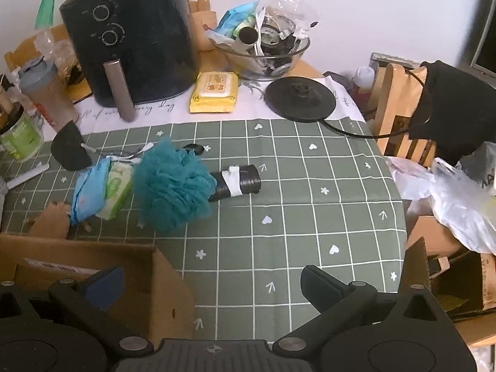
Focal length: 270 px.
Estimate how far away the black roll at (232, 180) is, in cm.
40.9
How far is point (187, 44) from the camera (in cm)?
50.1
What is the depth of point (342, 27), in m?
0.654
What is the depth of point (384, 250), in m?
0.343
